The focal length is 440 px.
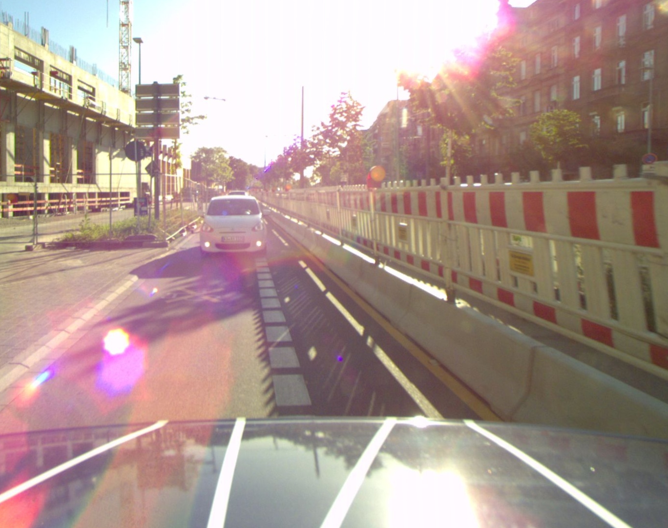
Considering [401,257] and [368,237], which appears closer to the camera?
[401,257]

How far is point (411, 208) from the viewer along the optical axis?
4.89 meters

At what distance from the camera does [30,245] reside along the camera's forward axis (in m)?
12.1

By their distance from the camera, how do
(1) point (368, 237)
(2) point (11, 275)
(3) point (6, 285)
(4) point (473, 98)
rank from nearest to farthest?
(1) point (368, 237) < (3) point (6, 285) < (2) point (11, 275) < (4) point (473, 98)

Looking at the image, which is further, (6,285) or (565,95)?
(565,95)

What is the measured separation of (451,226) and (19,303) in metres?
6.10

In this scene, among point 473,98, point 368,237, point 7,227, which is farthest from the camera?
point 7,227

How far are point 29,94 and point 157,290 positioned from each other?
73.6 feet

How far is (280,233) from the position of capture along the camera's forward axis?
1767cm

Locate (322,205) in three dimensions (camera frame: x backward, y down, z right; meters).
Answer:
(-9.96, -1.30, -0.35)

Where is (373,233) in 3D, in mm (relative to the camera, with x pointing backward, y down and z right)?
(-6377, -441, 475)

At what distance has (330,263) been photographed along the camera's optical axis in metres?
9.26

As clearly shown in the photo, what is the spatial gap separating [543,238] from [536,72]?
5215 centimetres

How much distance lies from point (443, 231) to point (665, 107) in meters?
39.3

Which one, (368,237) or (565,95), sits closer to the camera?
(368,237)

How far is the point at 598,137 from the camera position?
113ft

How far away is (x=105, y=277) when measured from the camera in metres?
8.24

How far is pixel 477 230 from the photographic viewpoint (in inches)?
144

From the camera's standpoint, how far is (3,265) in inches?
345

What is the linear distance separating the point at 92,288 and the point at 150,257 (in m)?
3.17

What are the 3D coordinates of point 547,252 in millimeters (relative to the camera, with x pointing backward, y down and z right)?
(-2941, -95, 1196)

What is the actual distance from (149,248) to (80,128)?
26.0 m

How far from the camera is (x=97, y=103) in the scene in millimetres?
33016
